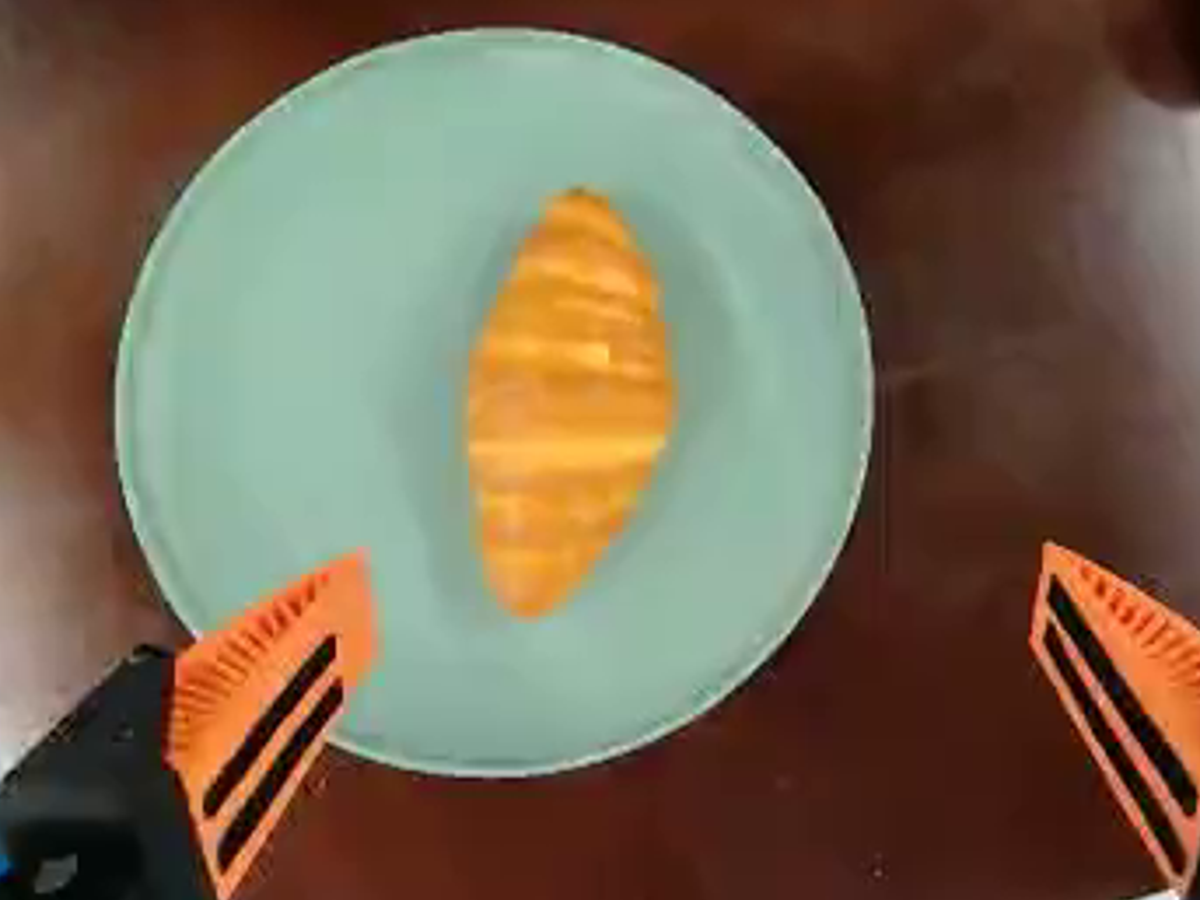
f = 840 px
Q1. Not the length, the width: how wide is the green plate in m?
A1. 0.26 m

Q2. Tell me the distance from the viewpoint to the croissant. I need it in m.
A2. 0.26 m

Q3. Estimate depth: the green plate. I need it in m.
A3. 0.29 m

